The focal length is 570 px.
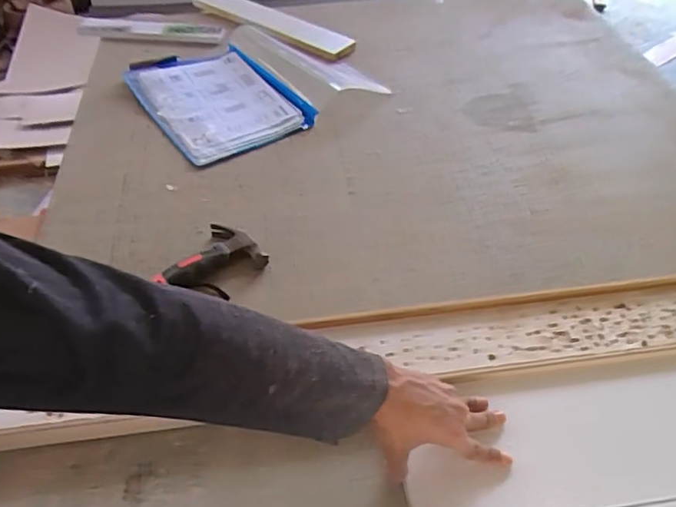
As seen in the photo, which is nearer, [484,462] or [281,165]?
[484,462]

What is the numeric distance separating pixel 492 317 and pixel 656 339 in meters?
0.195

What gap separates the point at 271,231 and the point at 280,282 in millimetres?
94

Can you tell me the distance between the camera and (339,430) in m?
0.504

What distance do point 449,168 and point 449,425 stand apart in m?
0.537

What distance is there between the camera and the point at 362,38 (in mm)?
1217

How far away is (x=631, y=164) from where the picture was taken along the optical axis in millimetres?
959

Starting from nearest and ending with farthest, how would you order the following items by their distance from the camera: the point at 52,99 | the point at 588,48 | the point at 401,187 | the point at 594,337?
the point at 594,337, the point at 401,187, the point at 588,48, the point at 52,99

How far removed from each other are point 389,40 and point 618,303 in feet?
2.480

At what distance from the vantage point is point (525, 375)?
66.4 centimetres

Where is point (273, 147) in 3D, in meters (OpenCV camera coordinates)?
(-0.118, -0.192, 1.025)

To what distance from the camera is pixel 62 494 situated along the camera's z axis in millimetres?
577

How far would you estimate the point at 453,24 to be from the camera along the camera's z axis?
4.106 ft

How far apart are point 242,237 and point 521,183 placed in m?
0.466

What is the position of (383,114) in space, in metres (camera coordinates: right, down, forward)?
(0.087, -0.265, 1.082)

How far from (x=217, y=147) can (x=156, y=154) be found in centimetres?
10.9

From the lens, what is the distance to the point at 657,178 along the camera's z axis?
0.918m

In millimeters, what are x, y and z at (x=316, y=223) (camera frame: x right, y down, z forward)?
(-33, -47, 886)

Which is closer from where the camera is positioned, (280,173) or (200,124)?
(280,173)

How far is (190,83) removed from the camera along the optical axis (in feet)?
3.722

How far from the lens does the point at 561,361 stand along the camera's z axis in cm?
67.9

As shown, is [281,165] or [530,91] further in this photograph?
[530,91]

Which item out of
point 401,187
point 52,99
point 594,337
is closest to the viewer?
point 594,337
